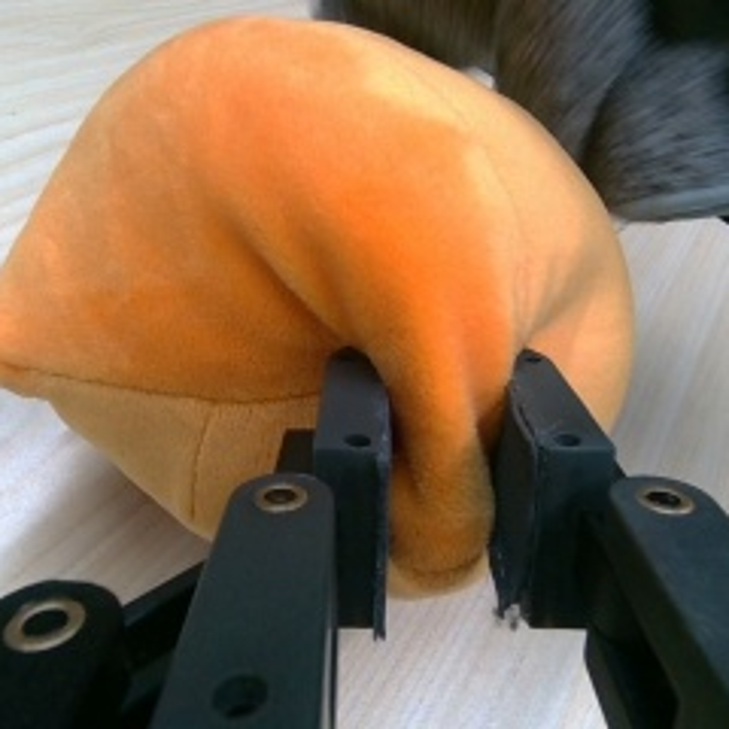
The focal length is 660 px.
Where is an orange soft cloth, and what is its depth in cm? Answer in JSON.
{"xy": [308, 205], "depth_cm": 8.3}
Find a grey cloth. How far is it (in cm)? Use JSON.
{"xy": [709, 113], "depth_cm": 15.6}
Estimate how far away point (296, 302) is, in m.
0.093
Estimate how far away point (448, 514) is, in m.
0.090
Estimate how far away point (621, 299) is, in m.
0.126
